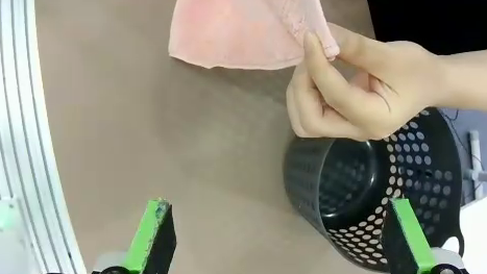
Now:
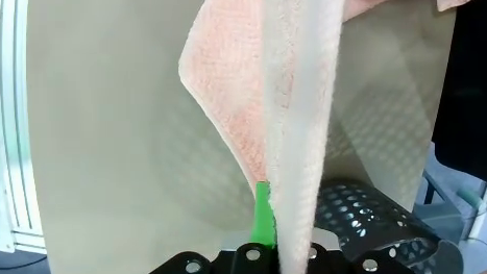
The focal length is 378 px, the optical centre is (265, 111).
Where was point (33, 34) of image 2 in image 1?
[46, 63]
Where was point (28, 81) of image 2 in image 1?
[47, 103]
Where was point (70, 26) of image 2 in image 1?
[76, 49]
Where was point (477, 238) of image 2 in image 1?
hidden
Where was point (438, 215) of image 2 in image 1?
hidden
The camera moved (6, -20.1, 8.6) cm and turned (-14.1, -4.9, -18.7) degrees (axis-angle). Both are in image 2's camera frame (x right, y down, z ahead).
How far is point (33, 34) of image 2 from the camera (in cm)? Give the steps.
In image 1: (46, 63)
Lens distortion: too large to triangulate
Depth ≈ 41.6 cm
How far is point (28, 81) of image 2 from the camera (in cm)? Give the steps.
In image 1: (47, 103)
Lens distortion: too large to triangulate
Depth ≈ 43.0 cm
